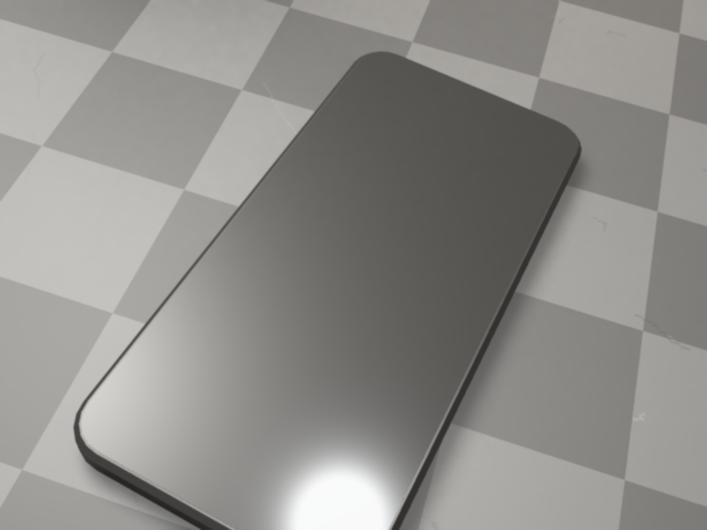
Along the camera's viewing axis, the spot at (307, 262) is 22.2 cm out.
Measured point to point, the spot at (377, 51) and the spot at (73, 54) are 9.7 cm apart.
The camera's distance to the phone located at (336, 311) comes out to 21.4 cm.
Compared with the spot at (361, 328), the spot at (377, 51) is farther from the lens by 6.1 cm.
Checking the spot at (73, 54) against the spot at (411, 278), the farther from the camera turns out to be the spot at (73, 54).
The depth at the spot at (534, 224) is 23.7 cm.
